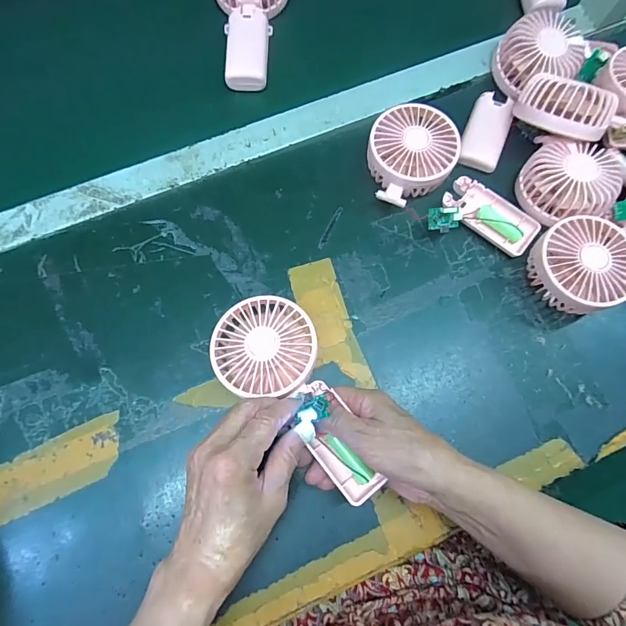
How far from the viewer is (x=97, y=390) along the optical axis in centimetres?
36.0

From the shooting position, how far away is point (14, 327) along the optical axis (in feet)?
1.232

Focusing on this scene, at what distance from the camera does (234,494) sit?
9.65 inches

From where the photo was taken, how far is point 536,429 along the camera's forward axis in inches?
14.10

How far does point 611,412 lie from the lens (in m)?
0.363

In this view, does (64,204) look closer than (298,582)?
No

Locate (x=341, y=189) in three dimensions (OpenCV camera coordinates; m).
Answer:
(0.029, -0.129, 0.421)

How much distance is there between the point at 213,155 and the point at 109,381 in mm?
248

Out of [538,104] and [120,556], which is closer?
[120,556]

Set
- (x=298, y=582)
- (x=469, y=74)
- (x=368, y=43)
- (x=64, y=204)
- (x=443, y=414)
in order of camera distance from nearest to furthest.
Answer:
(x=298, y=582) → (x=443, y=414) → (x=64, y=204) → (x=469, y=74) → (x=368, y=43)

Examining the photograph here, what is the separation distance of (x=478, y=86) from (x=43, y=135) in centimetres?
49.5

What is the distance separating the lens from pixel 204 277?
391 mm

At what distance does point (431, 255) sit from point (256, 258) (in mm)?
176

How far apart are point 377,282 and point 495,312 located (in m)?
0.117

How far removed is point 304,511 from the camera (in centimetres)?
33.7

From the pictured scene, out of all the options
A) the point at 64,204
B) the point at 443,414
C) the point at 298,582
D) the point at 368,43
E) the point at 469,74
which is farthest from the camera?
the point at 368,43

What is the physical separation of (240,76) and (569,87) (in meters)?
0.326

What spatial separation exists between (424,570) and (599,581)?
0.412 feet

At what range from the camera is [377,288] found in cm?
39.2

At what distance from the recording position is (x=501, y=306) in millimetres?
390

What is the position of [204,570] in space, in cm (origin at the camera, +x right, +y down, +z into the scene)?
(-6.5, 15.6, 24.3)

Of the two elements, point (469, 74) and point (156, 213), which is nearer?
point (156, 213)

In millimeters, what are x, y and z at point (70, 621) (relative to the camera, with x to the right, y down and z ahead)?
(-190, 241, 314)
